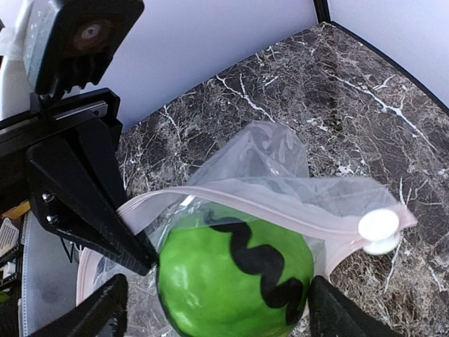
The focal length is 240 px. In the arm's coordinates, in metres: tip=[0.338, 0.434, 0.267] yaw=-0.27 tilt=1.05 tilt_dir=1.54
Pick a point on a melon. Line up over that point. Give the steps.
Melon: pixel (231, 281)
Spot straight below the gripper: (218, 291)
Error right in the image ≈ 0.011 m
Error up in the image ≈ 0.003 m
Image right, in the arm's axes = (cos(yaw), sin(yaw)) = (cos(-0.27), sin(-0.27)) = (0.964, -0.267)
Image up, in the arm's axes = (-sin(yaw), cos(yaw)) = (0.267, 0.964)
Move = error right × image right + error up × image up = 0.011 × (0.964, -0.267) + 0.003 × (0.267, 0.964) = (0.011, 0.000) m
Goal = tip + move = (0.338, 0.434) + (0.011, 0.000) = (0.349, 0.434) m
Length of the move = √(0.011² + 0.000²) = 0.011 m
Lined up to begin with (within 0.02 m)? 0.011 < 0.02, so yes
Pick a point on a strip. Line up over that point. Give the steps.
Strip: pixel (280, 207)
Spot straight below the gripper: (218, 291)
Error right in the image ≈ 0.030 m
Error up in the image ≈ 0.034 m
Image right, in the arm's axes = (cos(yaw), sin(yaw)) = (cos(-0.27), sin(-0.27)) = (0.964, -0.267)
Image up, in the arm's axes = (-sin(yaw), cos(yaw)) = (0.267, 0.964)
Move = error right × image right + error up × image up = 0.030 × (0.964, -0.267) + 0.034 × (0.267, 0.964) = (0.038, 0.025) m
Goal = tip + move = (0.338, 0.434) + (0.038, 0.025) = (0.376, 0.459) m
Length of the move = √(0.038² + 0.025²) = 0.045 m
Lined up to begin with (within 0.02 m)? 0.045 ≥ 0.02, so no
